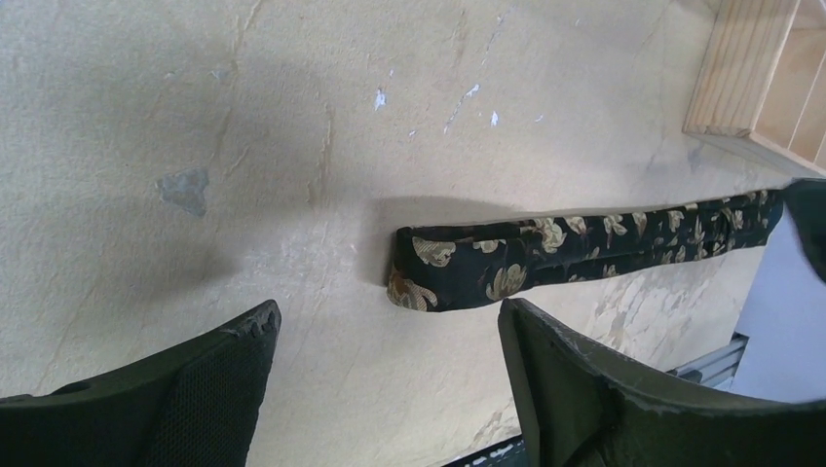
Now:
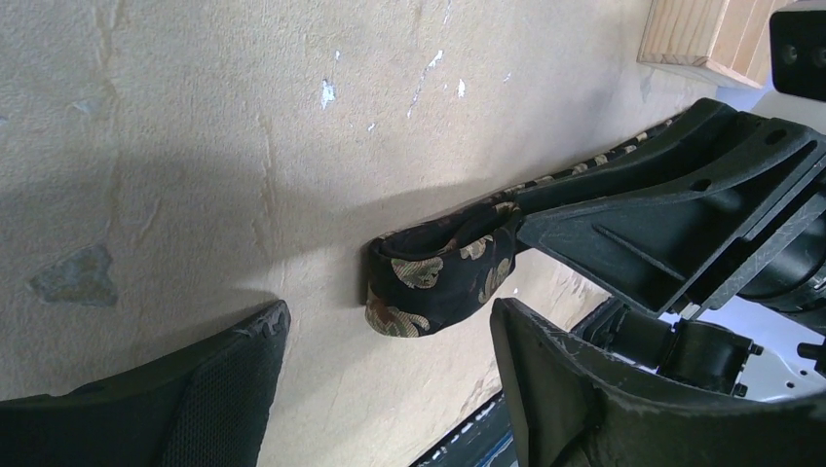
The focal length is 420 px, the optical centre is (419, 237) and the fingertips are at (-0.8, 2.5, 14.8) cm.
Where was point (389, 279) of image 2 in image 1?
[408, 254]
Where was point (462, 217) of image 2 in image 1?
[484, 227]
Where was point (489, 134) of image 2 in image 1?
[519, 164]
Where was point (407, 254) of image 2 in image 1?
[427, 236]
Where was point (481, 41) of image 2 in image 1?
[515, 84]
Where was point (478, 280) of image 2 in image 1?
[487, 274]
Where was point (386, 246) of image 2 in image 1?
[412, 231]
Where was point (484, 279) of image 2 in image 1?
[493, 275]
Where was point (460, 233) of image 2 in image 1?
[478, 234]
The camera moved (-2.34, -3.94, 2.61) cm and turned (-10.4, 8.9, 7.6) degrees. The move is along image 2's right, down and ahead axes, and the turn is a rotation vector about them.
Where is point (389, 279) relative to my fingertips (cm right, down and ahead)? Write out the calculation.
In image 1: (408, 254)
Lens distortion: small
With the camera's turn undone = (408, 254) rotated by (10.4, -8.9, -7.6) degrees = (339, 183)
Parallax in y = 183 - 279 = -96 px
Pixels from centre = 183 - 237 = -54 px
Depth = (focal length * move down - pixels from centre * move ahead) / parallax = (420 * (-3.94) - (-54) * 2.61) / (-96) = (-1654.8 - (-140.94)) / (-96) = -1513.86 / (-96) = 15.8 cm
Right of the camera = (x - centre x) * depth / focal length = (389 - 419) * 15.8 / 420 = -1.1 cm
Down from the camera = (y - centre y) * depth / focal length = (279 - 237) * 15.8 / 420 = 1.6 cm
Offset = (right, down, depth) - fingertips = (-1.1, 1.6, 15.8) - (-0.8, 2.5, 14.8) = (-0.3, -0.9, 1.0) cm
If I closed now, would that point be between the fingertips? maybe
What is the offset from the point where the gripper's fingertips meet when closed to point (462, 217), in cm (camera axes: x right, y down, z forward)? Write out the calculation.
In image 1: (484, 227)
Lens distortion: small
With the camera's turn undone = (484, 227) rotated by (10.4, -8.9, -7.6) degrees = (412, 146)
Parallax in y = 146 - 217 = -71 px
Pixels from centre = 146 - 237 = -91 px
Depth = (focal length * move down - pixels from centre * move ahead) / parallax = (420 * (-3.94) - (-91) * 2.61) / (-71) = (-1654.8 - (-237.51)) / (-71) = -1417.29 / (-71) = 20.0 cm
Right of the camera = (x - centre x) * depth / focal length = (462 - 419) * 20.0 / 420 = 2.0 cm
Down from the camera = (y - centre y) * depth / focal length = (217 - 237) * 20.0 / 420 = -1.0 cm
Offset = (right, down, depth) - fingertips = (2.0, -1.0, 20.0) - (-0.8, 2.5, 14.8) = (2.8, -3.5, 5.2) cm
If I closed now, would that point be between the fingertips? no
